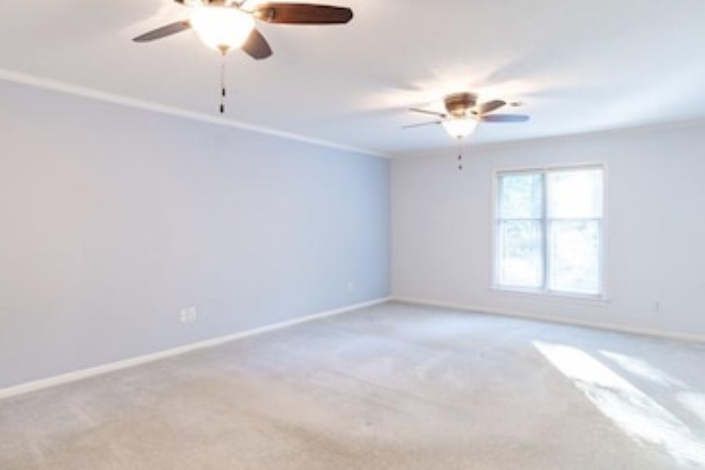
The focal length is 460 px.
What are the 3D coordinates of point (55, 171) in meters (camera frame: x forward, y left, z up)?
(3.35, 2.36, 0.50)

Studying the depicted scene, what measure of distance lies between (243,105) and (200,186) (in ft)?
3.10

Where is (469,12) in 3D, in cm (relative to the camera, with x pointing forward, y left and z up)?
(245, -58, 116)

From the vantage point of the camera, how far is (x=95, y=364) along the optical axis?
365 cm

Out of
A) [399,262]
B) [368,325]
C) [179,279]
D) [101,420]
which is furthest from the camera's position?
[399,262]

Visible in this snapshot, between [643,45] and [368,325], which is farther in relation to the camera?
[368,325]

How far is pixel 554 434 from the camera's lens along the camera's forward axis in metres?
2.99

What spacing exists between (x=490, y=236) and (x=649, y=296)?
1887 millimetres

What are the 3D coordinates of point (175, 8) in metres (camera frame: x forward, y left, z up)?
(2.25, 0.92, 1.16)

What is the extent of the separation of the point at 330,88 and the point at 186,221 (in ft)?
6.30

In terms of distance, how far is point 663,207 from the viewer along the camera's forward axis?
556cm

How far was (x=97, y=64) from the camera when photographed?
299 cm

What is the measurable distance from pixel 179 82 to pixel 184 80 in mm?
72

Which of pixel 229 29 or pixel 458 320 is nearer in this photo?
pixel 229 29

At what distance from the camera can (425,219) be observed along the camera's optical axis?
7.17m

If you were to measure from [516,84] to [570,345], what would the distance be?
2.85m

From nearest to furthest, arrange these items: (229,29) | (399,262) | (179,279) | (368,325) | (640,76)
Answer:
(229,29) → (640,76) → (179,279) → (368,325) → (399,262)

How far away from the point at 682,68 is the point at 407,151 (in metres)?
3.92

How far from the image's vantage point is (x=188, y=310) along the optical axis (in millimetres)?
4419

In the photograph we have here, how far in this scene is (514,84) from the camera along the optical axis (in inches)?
148

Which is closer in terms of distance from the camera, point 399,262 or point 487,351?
point 487,351

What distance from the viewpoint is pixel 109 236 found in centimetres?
373

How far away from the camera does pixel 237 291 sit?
494 centimetres
